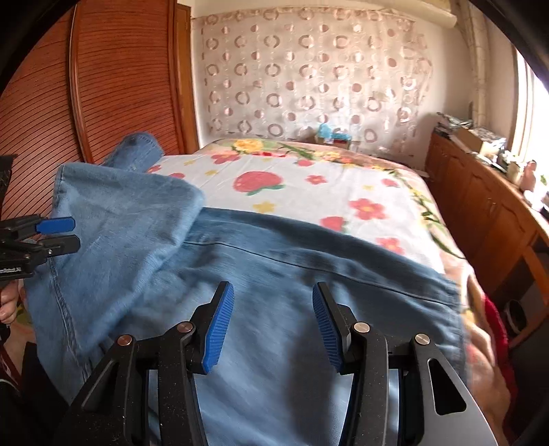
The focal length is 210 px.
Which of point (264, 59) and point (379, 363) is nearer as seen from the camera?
point (379, 363)

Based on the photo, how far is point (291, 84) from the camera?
159.8 cm

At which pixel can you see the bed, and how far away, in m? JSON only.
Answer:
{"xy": [309, 192], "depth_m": 0.313}

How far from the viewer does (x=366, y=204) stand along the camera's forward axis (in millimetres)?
291

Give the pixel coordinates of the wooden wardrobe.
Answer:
(103,86)

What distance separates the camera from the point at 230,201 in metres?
0.299

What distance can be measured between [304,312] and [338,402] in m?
0.080

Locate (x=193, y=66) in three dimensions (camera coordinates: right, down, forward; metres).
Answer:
(-0.822, -1.726, 1.592)

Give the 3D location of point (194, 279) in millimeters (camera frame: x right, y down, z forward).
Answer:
(-71, 42, 183)

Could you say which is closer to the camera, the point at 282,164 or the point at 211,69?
the point at 282,164

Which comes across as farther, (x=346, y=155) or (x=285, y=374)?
(x=346, y=155)

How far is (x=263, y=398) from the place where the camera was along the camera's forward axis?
114 millimetres

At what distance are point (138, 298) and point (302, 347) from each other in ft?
0.496

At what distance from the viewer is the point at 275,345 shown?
0.478ft

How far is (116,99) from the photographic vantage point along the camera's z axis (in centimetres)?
66.0

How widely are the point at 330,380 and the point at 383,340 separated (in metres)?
0.082

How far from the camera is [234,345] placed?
145 mm

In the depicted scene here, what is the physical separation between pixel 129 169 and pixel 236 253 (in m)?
0.329

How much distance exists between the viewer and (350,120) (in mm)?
1660
